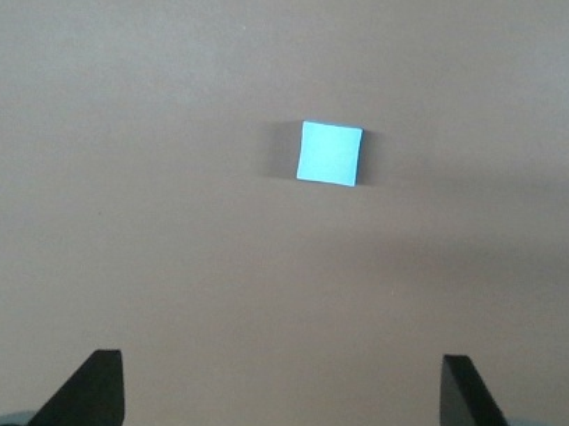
gap fingertips the light blue block (centimeters) = 40.5
